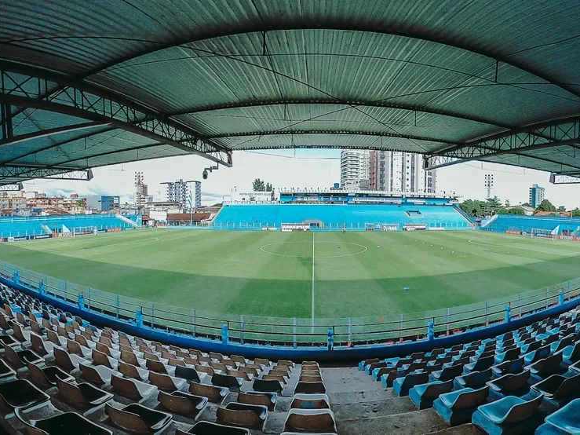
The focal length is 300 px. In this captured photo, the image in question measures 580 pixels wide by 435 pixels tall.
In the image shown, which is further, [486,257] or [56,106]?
[486,257]

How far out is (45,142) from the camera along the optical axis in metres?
17.4

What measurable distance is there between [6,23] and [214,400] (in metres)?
8.24

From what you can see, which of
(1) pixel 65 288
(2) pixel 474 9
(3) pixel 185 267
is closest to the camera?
(2) pixel 474 9

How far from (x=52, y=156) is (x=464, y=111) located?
79.3 feet

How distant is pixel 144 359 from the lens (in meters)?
5.66

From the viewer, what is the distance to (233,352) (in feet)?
24.7

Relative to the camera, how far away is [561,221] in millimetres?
39600

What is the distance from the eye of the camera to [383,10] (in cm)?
598

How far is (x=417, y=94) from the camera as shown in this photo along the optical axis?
10.2 metres

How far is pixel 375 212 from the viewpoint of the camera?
52.5 m

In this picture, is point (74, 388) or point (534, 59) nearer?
point (74, 388)

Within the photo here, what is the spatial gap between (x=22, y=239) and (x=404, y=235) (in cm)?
4425

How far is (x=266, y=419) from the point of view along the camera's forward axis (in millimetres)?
3344

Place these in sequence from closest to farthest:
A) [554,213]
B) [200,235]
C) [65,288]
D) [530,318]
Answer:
1. [530,318]
2. [65,288]
3. [200,235]
4. [554,213]

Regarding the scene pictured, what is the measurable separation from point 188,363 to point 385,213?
5033cm

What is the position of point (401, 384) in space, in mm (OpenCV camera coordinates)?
(1653, 2445, 4305)

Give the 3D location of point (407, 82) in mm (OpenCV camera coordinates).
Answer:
(3741, -4258, 9210)

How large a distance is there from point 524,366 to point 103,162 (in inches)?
1056

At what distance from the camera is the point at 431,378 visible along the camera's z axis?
4.21 m

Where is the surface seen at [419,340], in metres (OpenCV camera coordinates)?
(3.39, 3.18, 7.56)

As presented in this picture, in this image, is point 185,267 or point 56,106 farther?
point 185,267

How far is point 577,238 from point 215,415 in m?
46.6
